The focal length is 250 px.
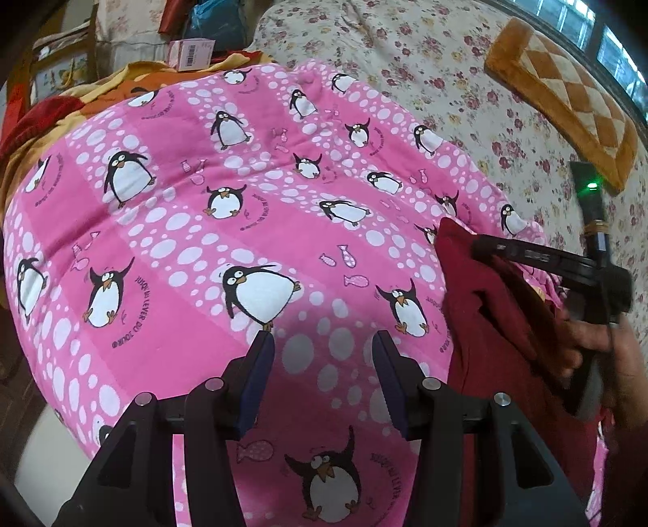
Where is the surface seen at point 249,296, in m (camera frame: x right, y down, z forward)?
(-0.047, 0.015, 0.153)

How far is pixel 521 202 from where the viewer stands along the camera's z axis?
0.316 m

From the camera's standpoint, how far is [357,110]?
1.177 feet

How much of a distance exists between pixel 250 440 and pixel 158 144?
259 mm

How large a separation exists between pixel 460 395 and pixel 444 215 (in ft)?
1.054

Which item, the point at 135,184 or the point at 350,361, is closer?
the point at 350,361

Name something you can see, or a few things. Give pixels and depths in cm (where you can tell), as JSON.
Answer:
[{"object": "daylit window", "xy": [608, 44]}, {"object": "orange checkered cushion", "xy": [567, 97]}, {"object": "pink penguin-print blanket", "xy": [211, 259], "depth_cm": 16.9}, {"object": "floral bedspread", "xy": [405, 53]}]

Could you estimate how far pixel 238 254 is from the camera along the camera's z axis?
0.180 metres

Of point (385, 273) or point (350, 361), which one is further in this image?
point (385, 273)

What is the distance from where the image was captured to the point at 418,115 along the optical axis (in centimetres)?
35.4

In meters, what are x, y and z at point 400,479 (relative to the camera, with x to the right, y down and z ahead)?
(0.046, 0.123, 0.105)

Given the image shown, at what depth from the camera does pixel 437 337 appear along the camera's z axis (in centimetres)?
17.8

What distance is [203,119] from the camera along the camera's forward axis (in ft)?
0.712

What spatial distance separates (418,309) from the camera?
19.4 centimetres

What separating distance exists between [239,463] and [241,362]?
65 mm

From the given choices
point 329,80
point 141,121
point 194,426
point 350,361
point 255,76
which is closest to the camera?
point 194,426

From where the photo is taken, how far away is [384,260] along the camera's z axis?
217 mm

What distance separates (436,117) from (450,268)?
1.001 feet
